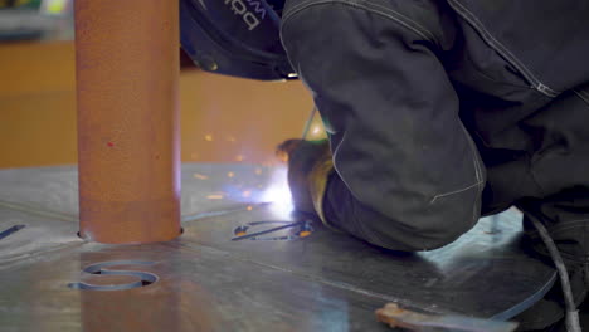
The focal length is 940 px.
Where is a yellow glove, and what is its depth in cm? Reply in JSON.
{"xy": [307, 172], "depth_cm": 141.7}
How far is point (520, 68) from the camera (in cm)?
110.9
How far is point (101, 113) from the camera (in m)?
1.223
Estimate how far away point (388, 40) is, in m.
1.089
